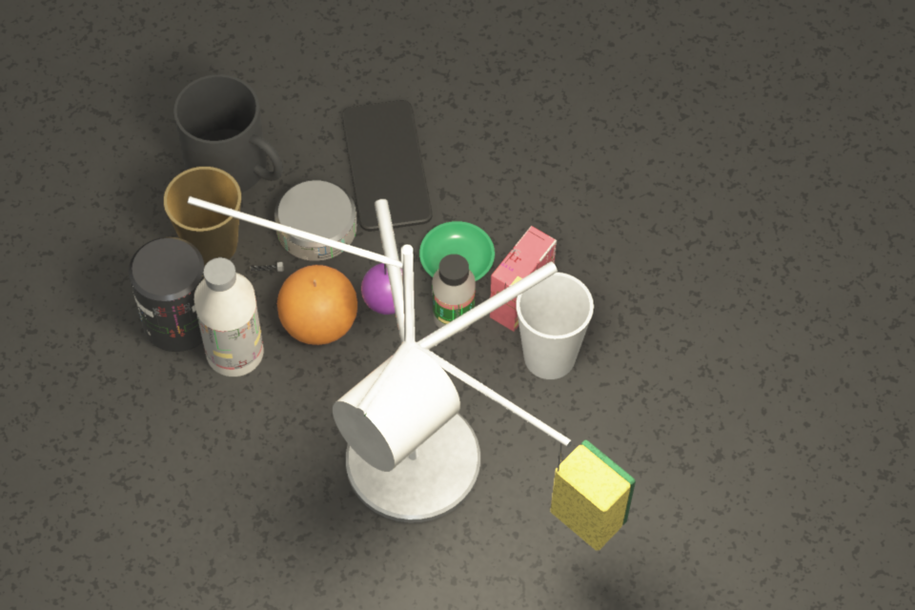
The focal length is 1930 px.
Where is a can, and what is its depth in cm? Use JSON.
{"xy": [168, 292], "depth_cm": 188.4}
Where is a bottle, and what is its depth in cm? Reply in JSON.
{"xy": [452, 290], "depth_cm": 192.5}
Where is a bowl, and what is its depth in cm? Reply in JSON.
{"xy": [457, 243], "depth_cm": 203.9}
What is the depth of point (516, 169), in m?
2.093
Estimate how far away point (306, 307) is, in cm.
192.3
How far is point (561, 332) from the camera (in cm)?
197.4
